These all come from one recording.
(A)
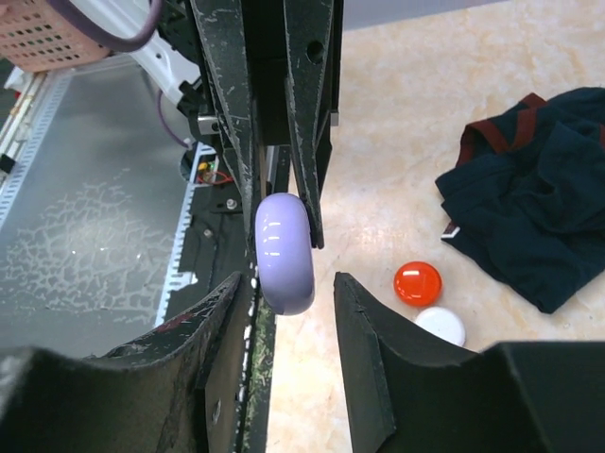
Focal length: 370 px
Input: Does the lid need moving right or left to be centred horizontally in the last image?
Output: left
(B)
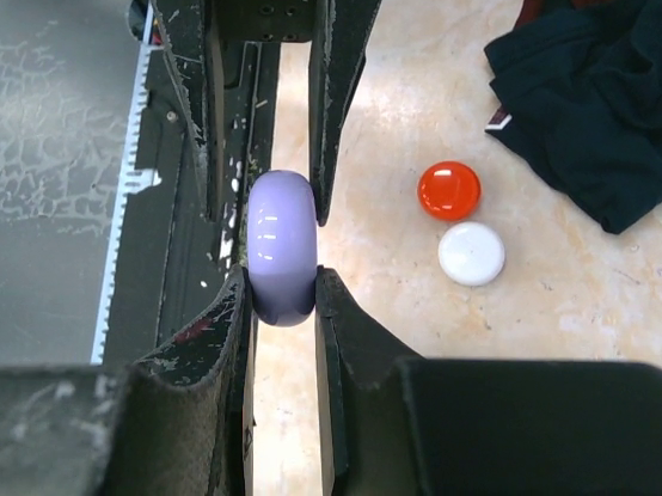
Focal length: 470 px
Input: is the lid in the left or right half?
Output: right
